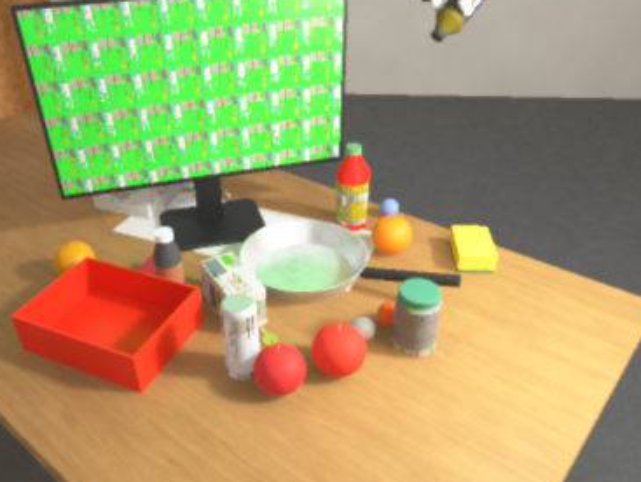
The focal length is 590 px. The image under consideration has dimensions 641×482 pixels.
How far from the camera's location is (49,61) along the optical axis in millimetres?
1002

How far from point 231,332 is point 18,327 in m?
0.364

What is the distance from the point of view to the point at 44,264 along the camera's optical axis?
115.0 cm

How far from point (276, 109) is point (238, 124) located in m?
0.082

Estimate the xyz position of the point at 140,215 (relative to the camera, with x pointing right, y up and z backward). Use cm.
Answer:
(-40.2, 5.7, -130.4)

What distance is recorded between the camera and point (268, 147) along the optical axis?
1217 millimetres

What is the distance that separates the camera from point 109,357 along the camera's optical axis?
0.854 meters

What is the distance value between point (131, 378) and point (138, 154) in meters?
0.472

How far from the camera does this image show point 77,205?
135.3 cm

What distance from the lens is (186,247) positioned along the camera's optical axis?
118.9 cm

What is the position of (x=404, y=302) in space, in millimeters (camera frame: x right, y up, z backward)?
(125, -93, -901)

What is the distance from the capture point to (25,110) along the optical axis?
187.5cm

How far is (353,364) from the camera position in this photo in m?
0.872

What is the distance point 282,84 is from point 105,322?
55.6 centimetres

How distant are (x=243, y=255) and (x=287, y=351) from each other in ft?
1.011

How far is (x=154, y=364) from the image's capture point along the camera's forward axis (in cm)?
88.9

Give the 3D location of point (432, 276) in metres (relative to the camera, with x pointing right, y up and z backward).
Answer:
(0.187, -0.061, -1.018)
